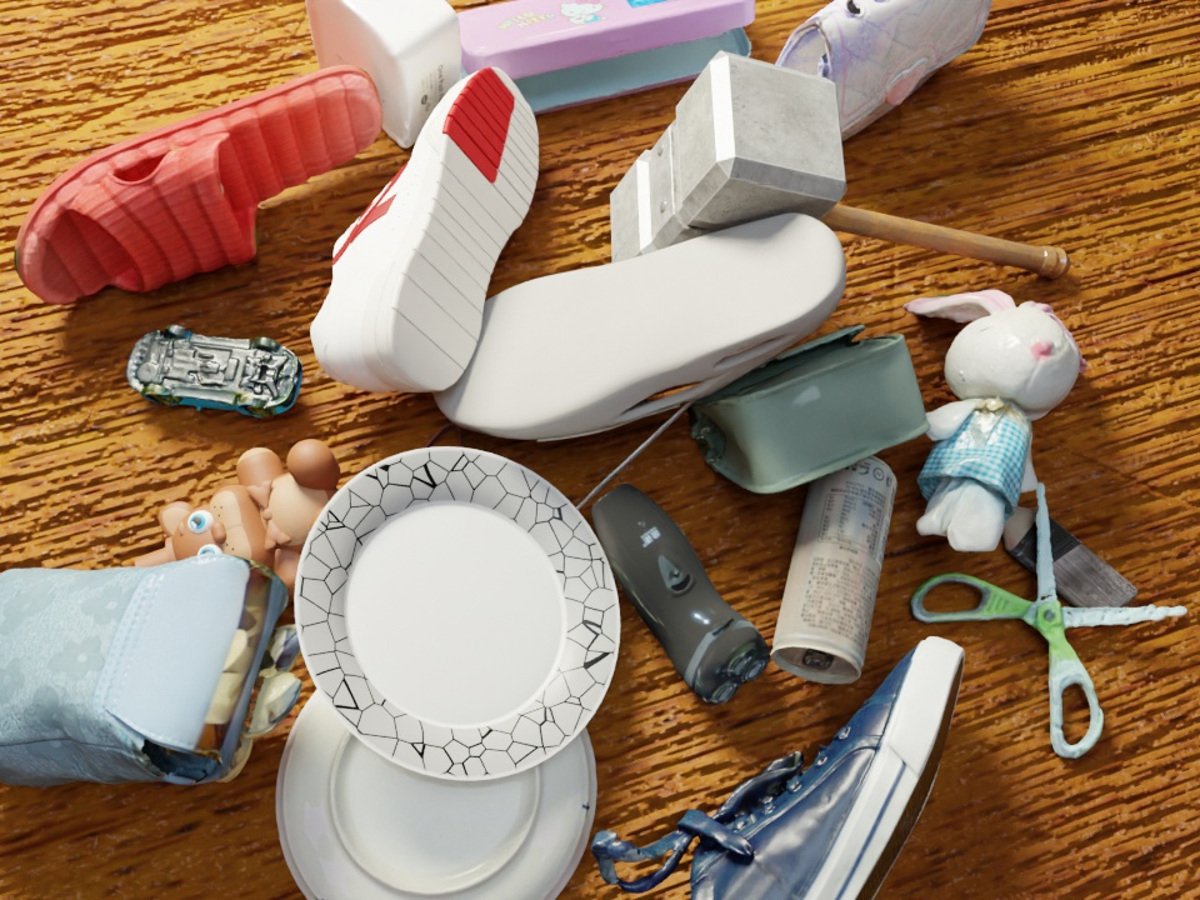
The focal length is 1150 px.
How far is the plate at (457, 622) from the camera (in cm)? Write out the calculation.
Edge pixels: (461, 447), (461, 781)
Real size parallel to the image plane ≈ 18.8 cm
Apparent size = 781 - 447 = 334 px
Depth = focal length · real size / apparent size = 1150 · 18.8 / 334 = 64.7 cm
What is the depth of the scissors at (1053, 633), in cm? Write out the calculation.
Edge pixels: (930, 577), (1099, 739)
Real size parallel to the image plane ≈ 14.7 cm
Apparent size = √((1099 - 930)² + (739 - 577)²) = 234 px
Depth = focal length · real size / apparent size = 1150 · 14.7 / 234 = 72.2 cm
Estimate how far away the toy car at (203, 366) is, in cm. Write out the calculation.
Edge pixels: (128, 359), (301, 383)
Real size parallel to the image plane ≈ 10.8 cm
Apparent size = √((301 - 128)² + (383 - 359)²) = 175 px
Depth = focal length · real size / apparent size = 1150 · 10.8 / 175 = 71.0 cm
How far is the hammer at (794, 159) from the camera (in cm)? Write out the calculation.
Edge pixels: (612, 240), (1069, 257)
Real size parallel to the image plane ≈ 30.0 cm
Apparent size = √((1069 - 612)² + (257 - 240)²) = 457 px
Depth = focal length · real size / apparent size = 1150 · 30.0 / 457 = 75.5 cm
